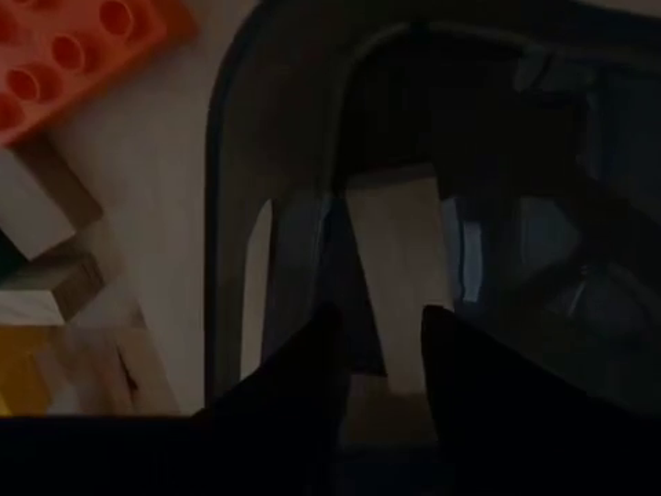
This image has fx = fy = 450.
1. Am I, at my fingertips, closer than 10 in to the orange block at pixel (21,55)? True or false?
True.
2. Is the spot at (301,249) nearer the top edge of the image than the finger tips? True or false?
True.
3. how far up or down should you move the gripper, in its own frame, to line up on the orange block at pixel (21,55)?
Up 2.5 in.
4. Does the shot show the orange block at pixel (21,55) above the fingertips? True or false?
True.
